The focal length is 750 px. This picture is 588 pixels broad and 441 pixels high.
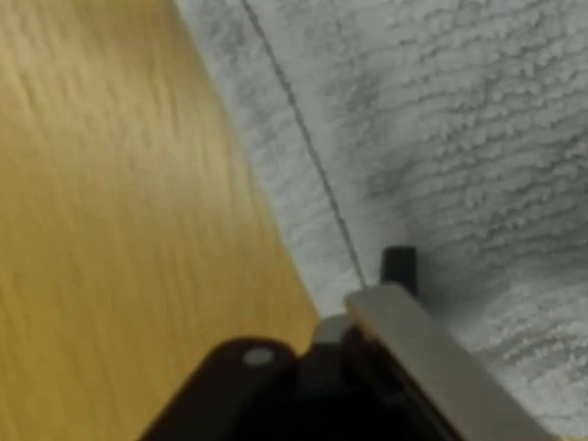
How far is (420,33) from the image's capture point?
15.6 cm

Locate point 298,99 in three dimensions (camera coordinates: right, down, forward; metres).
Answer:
(0.001, -0.027, 0.165)

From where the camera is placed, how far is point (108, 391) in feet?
0.658

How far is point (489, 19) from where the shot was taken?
5.98 inches

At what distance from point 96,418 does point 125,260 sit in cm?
4.6

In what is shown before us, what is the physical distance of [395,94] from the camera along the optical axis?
16.2 centimetres

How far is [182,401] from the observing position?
0.106 metres

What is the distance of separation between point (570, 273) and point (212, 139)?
3.49 inches

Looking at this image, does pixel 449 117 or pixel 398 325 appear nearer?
pixel 398 325

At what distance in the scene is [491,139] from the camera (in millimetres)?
163

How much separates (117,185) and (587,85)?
0.109 m

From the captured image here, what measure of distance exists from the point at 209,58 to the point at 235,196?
0.105ft

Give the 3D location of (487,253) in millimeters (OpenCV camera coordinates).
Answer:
(46, 8, 172)

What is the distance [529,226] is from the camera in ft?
0.550

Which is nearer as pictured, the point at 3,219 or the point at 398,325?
the point at 398,325

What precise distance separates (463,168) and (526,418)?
8.4 cm

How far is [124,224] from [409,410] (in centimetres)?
10.4

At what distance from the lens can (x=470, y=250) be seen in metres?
0.173

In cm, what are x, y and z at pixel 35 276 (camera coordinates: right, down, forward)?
(-6.1, 1.3, 19.2)

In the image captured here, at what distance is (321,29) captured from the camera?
0.159m
